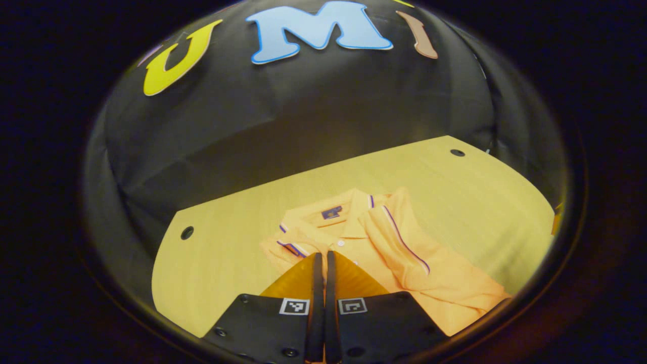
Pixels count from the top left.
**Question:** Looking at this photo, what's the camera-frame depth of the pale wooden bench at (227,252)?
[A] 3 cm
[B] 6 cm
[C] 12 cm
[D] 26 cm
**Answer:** [D] 26 cm

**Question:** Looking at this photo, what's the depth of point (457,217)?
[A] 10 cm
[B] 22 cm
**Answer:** [B] 22 cm

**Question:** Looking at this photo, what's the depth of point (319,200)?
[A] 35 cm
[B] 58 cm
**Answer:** [A] 35 cm

